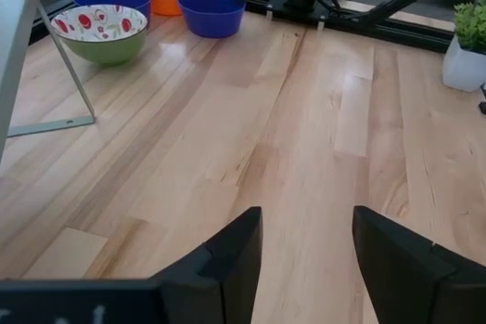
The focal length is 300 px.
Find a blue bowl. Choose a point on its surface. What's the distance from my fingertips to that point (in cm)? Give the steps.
Where the fingertips would meet: pixel (310, 223), depth ~ 11.0 cm
Blue bowl: pixel (212, 15), depth ~ 50.6 cm
Ahead = object depth - fingertip depth = 50.6 - 11.0 = 39.6 cm
Right of the fingertips ~ -12.8 cm
Down from the fingertips ~ -28.2 cm
Distance = sqrt(ahead**2 + right**2 + down**2) = sqrt(39.6**2 + (-12.8)**2 + (-28.2)**2) = 50.3 cm
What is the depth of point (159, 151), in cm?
34.9
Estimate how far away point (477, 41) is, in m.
0.46
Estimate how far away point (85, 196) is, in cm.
29.7
